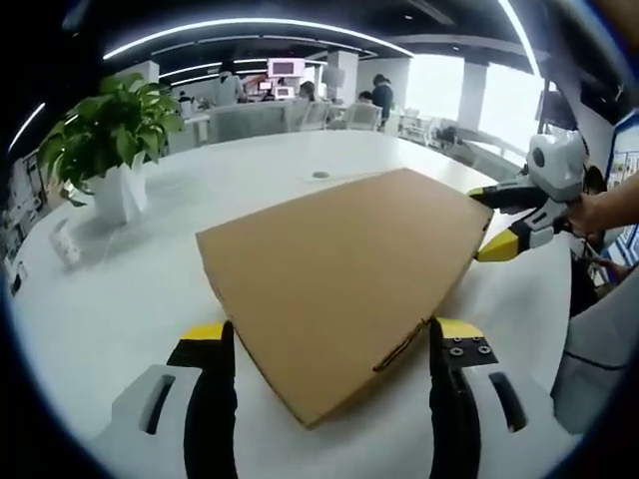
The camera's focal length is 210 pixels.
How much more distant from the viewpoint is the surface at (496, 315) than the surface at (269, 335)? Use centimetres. 10.0 centimetres.
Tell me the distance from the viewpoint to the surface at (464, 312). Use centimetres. 19.9 centimetres.
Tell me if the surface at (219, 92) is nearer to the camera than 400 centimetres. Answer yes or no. Yes.
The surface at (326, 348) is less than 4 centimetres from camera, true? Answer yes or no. No.
